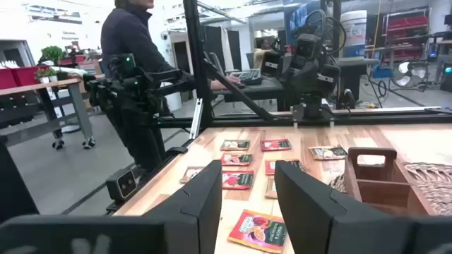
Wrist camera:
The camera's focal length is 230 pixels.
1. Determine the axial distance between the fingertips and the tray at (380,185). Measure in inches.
6.8 in
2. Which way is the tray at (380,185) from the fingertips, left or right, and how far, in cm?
right: 20.2 cm
